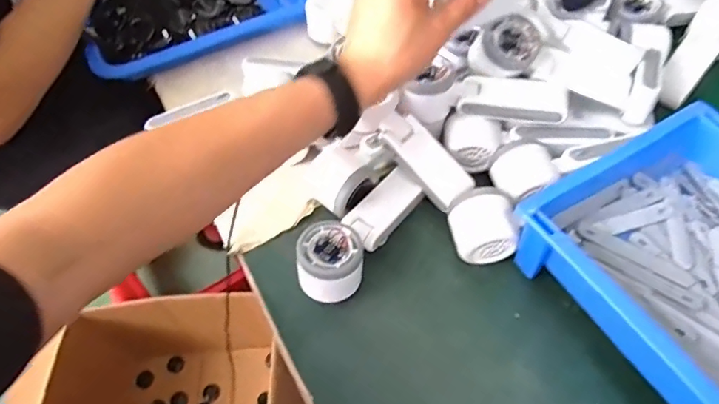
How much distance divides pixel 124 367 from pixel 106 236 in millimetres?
1011

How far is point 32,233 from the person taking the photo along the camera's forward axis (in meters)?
0.278

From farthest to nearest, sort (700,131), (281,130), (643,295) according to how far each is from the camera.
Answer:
1. (700,131)
2. (643,295)
3. (281,130)

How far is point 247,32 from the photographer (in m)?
0.662

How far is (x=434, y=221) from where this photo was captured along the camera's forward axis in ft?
1.641

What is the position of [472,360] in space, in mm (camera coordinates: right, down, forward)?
(98, 138, 431)

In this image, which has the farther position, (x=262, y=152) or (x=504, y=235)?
(x=504, y=235)

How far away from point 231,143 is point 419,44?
164 mm

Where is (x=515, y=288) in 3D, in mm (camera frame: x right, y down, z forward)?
(144, 79, 458)

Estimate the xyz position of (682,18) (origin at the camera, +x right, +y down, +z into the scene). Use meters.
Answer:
(0.398, -0.225, 0.612)

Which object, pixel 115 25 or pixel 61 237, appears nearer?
pixel 61 237

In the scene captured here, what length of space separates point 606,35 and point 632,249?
0.888 ft

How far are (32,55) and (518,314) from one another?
1.834 ft

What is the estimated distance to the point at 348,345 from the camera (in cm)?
44.3

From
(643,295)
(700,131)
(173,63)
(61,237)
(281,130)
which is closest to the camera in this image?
(61,237)

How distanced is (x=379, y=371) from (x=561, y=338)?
161 mm

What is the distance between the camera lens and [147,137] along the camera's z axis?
333 millimetres

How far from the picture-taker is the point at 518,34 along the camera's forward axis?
492mm

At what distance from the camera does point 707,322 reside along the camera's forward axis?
0.386 m

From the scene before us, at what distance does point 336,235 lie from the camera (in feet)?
1.479

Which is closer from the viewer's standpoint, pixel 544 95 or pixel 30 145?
pixel 544 95

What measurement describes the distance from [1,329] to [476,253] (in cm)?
35.0

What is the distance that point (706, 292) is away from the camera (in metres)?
0.403
